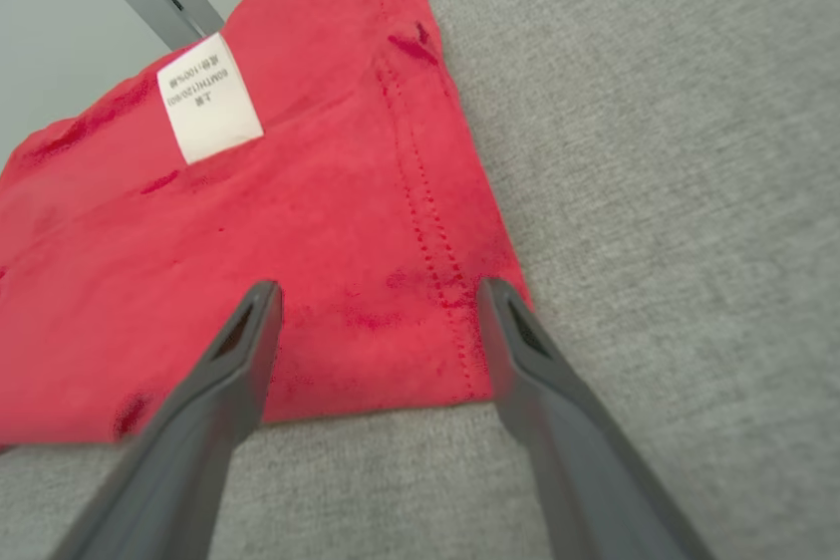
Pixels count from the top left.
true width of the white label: 27 mm
